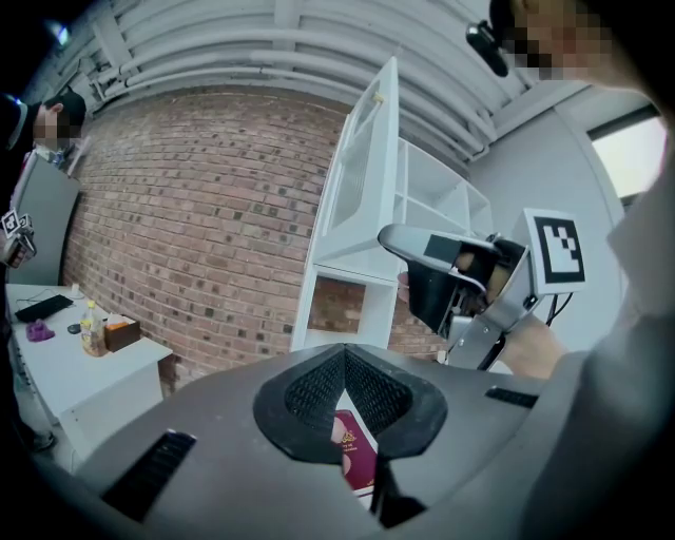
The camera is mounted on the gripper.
So how far away from us is the surface at (462, 210) in this picture? Roughly is fine. Spell it out. Six hundred eighty-eight millimetres
Can you measure the surface at (226, 343) to the surface at (252, 287)? Roughly is fine. Spell it out. Three hundred millimetres
What's the depth of the surface at (244, 363) in this frame? Roughly is fine. Spell it out. Six hundred fifteen millimetres
how far is it the surface at (462, 210) to the surface at (244, 363)
Roughly is fine. Spell it out. One thousand three hundred thirty-one millimetres
Depth to the surface at (339, 299), please. Roughly is fine. Spell it out. Seven hundred fifty-eight millimetres
How far off is the surface at (339, 299) from the surface at (236, 273)? Roughly is fine. Spell it out. Four hundred ninety-three millimetres
